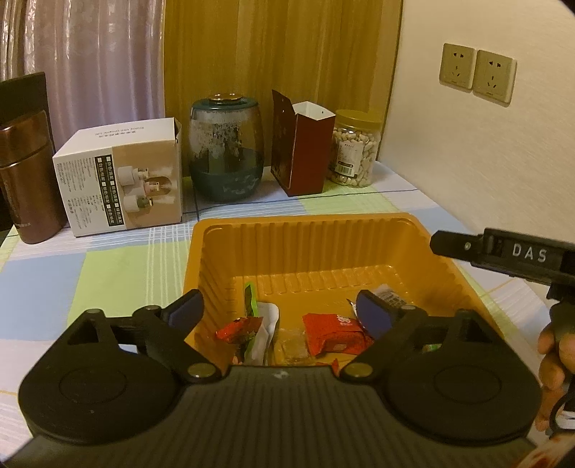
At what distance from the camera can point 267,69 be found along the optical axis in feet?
1.475

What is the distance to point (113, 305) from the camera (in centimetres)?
25.4

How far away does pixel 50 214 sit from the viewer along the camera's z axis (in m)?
0.315

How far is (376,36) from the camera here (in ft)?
1.525

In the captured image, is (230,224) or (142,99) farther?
(142,99)

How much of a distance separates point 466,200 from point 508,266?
406 millimetres

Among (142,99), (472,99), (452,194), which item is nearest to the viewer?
(472,99)

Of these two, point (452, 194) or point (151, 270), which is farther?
point (452, 194)

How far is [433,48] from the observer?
1.343 feet

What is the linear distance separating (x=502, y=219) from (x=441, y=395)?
485mm

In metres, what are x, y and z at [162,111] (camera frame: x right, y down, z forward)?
(-0.218, -0.215, 0.429)

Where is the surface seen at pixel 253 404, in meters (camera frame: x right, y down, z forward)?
(-0.006, 0.038, 0.048)

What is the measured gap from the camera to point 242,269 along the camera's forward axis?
311mm

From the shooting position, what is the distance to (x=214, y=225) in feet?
0.934

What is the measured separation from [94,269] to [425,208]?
58.0cm

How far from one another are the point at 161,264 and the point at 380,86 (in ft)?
1.948

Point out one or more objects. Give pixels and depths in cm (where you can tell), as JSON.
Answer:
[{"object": "maroon box", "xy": [301, 144], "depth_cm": 42.0}, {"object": "red packet", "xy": [335, 330], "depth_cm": 23.0}, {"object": "desk", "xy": [108, 274], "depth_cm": 29.0}, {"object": "brown flask", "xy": [27, 180]}, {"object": "white carton", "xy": [123, 180], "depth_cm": 31.8}, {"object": "green-and-white wrapper", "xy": [269, 315]}]

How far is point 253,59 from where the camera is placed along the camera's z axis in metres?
0.429
